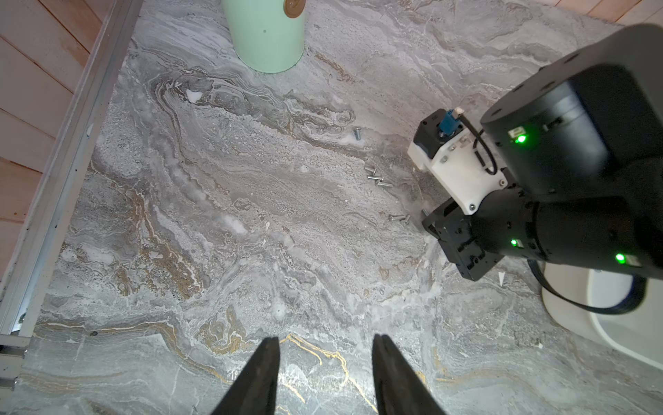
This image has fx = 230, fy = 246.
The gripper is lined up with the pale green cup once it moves 7.2 centimeters to the left and 14.2 centimeters up.
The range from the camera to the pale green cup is 28.3 centimeters.
